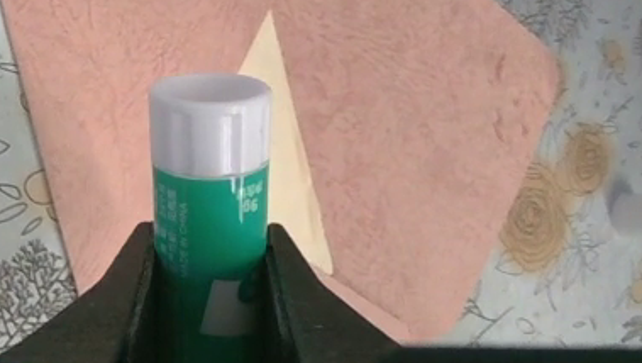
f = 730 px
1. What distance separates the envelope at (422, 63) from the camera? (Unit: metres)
About 0.261 metres
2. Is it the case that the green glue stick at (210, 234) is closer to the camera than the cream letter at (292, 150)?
Yep
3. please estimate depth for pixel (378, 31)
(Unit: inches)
About 10.0 inches
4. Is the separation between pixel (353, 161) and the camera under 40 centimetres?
Yep
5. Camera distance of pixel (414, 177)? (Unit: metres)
About 0.263 metres
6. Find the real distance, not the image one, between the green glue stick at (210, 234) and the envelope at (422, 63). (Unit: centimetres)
About 16.3 centimetres
